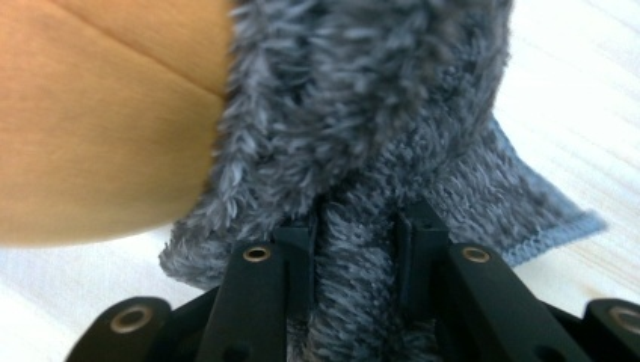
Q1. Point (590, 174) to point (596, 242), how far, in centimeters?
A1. 2.5

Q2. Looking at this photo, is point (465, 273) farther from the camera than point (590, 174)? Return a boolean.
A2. false

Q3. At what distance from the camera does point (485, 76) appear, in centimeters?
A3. 8.3

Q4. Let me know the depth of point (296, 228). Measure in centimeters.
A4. 7.5

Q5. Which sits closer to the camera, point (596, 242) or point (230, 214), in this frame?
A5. point (230, 214)

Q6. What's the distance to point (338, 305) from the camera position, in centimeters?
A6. 7.9

